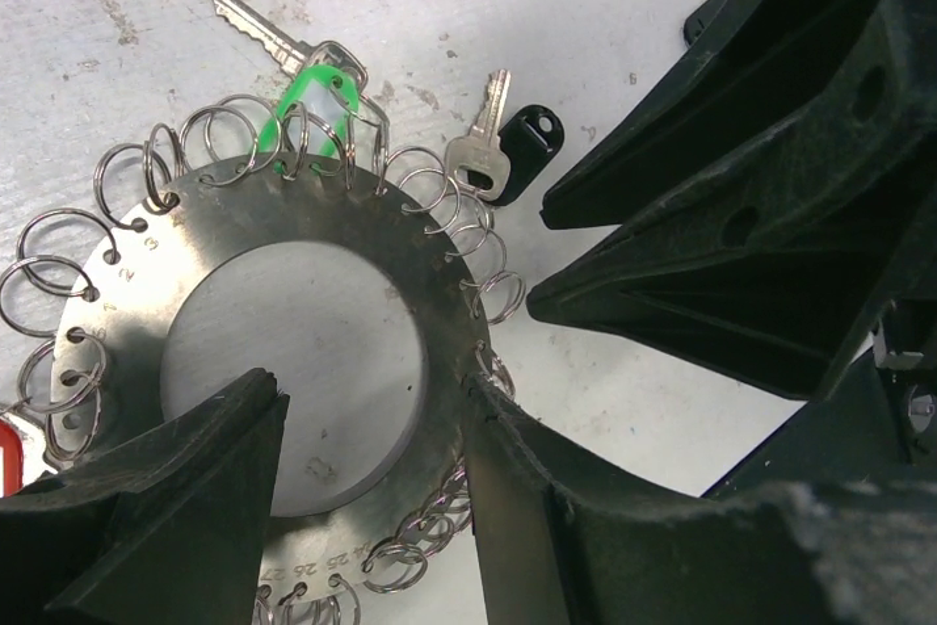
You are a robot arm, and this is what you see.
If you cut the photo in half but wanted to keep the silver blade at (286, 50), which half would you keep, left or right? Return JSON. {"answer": "left"}
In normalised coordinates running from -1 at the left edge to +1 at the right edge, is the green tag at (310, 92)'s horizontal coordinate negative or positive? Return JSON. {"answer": "negative"}
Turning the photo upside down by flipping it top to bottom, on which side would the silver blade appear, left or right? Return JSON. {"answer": "left"}
